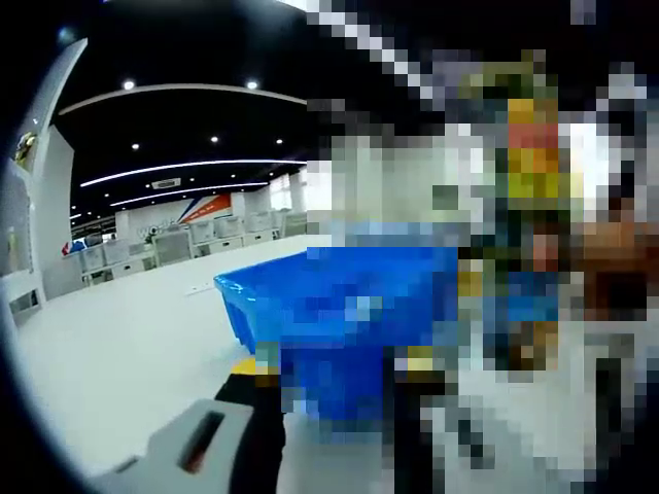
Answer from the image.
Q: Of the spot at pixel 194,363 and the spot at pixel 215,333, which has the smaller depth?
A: The spot at pixel 194,363
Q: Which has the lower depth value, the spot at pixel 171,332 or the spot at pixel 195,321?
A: The spot at pixel 171,332
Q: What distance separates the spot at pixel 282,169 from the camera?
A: 5.555 meters
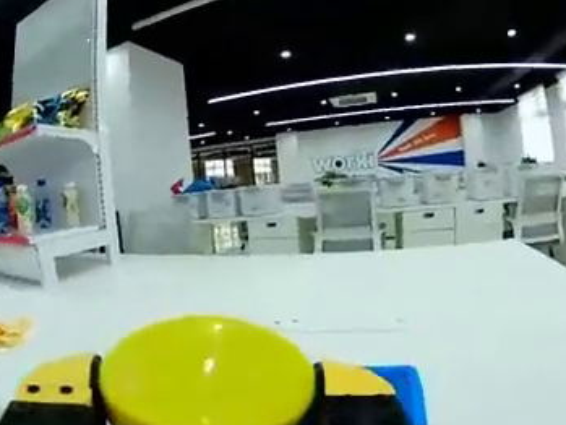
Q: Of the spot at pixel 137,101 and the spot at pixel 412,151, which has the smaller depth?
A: The spot at pixel 137,101
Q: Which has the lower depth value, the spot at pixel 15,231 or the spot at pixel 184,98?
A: The spot at pixel 15,231
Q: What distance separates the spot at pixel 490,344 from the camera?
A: 0.428 meters
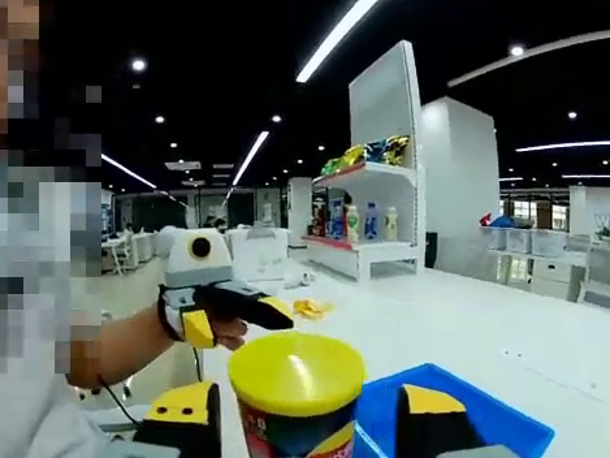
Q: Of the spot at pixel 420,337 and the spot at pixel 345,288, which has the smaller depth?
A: The spot at pixel 420,337
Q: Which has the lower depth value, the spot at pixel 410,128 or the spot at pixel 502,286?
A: The spot at pixel 502,286
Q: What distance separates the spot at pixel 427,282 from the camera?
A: 1.113 meters
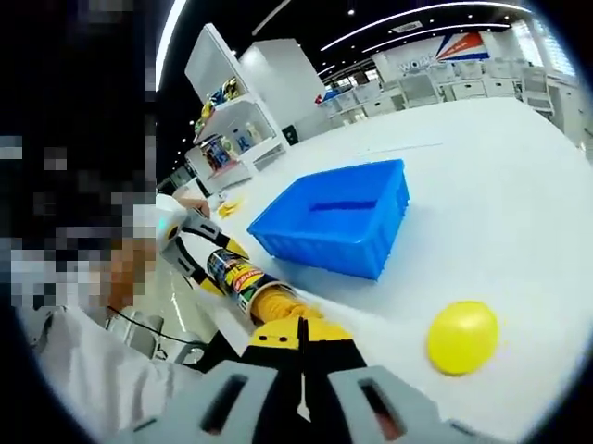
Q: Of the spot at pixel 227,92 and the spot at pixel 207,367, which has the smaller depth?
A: The spot at pixel 207,367
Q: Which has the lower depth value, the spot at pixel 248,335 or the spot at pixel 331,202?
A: The spot at pixel 248,335
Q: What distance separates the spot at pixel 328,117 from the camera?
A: 2.557 meters
